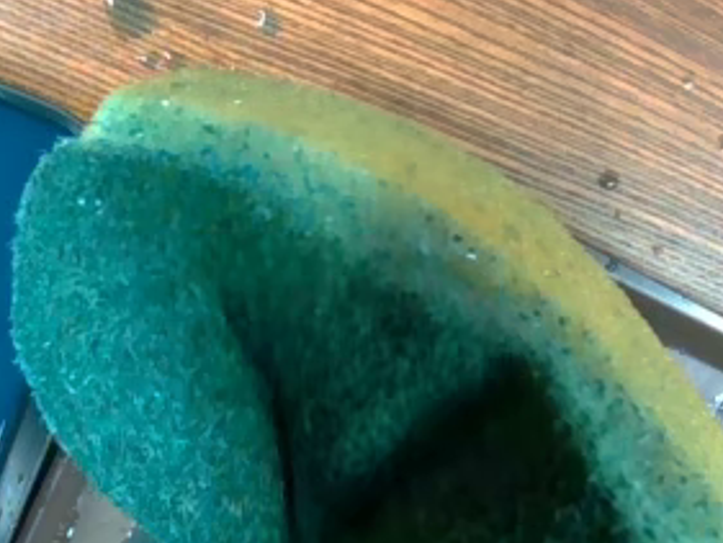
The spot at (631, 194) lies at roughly 25 cm from the camera.
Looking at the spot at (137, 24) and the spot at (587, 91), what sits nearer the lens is the spot at (137, 24).
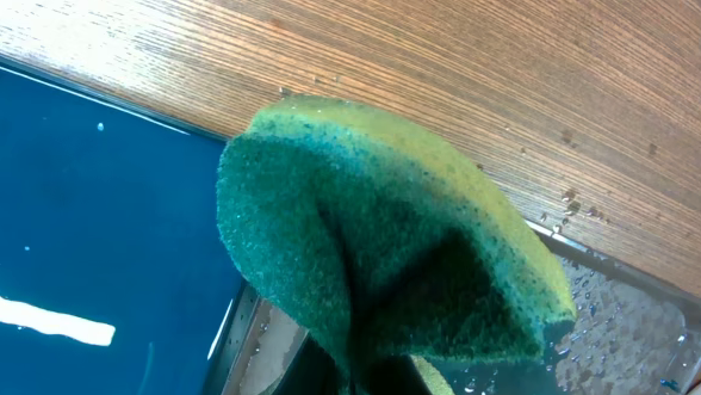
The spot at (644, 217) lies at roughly 32 cm from the camera.
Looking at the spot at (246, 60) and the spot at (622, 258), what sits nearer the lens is the spot at (246, 60).
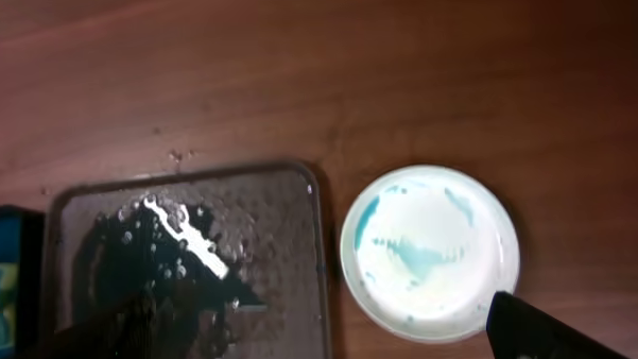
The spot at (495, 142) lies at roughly 40 cm from the camera.
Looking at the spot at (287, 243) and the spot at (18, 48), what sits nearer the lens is the spot at (287, 243).
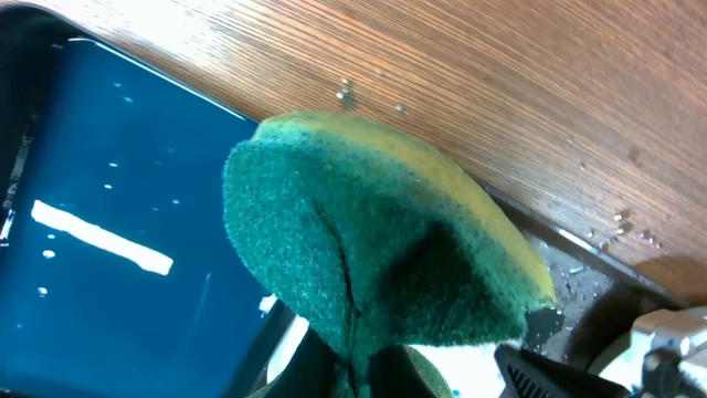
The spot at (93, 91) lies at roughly 20 cm from the camera.
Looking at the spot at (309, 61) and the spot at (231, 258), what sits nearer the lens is the spot at (309, 61).
